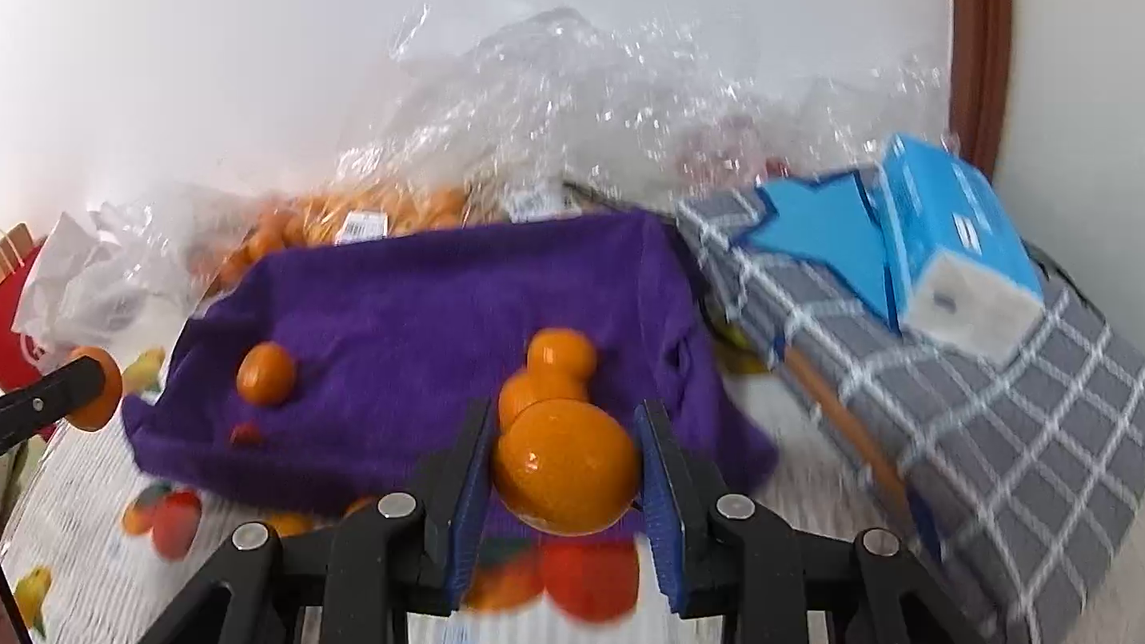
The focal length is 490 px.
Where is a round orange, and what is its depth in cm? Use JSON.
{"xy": [558, 349], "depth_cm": 24.9}
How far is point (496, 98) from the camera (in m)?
0.419
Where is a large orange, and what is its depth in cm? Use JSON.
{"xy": [567, 468], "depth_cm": 10.0}
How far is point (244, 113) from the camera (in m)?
0.443
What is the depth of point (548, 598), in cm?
17.3
